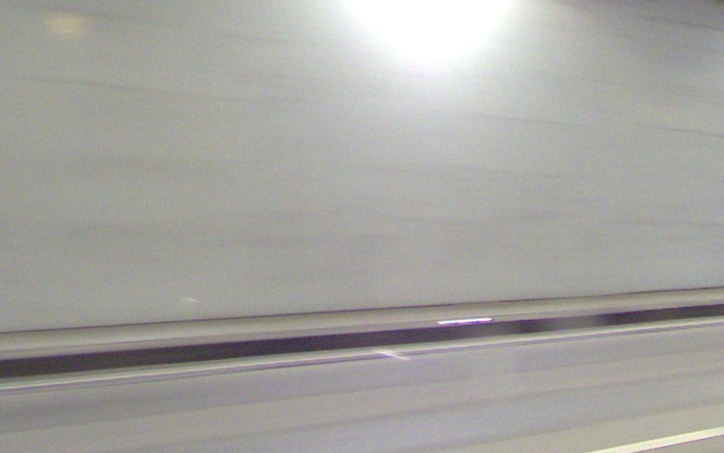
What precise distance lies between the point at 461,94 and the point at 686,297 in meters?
4.26

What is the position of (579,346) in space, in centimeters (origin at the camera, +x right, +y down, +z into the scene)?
(225, 119, 834)

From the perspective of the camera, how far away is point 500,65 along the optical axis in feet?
33.6

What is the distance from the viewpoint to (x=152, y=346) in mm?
8100

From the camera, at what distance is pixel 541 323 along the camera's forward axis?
8919 millimetres

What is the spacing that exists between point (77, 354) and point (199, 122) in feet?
8.12

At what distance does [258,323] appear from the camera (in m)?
8.85

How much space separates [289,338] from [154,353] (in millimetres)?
1359

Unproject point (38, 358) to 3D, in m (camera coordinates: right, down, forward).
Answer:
(-2.83, 1.11, 7.49)

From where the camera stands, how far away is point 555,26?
34.8ft

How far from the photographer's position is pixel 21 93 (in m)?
7.84

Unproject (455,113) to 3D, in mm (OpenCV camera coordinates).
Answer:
(1168, -1342, 9989)

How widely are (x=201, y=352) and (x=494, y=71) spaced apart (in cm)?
503

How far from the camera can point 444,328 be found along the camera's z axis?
9007mm

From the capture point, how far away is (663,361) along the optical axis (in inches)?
296

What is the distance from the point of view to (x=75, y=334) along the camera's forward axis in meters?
8.05
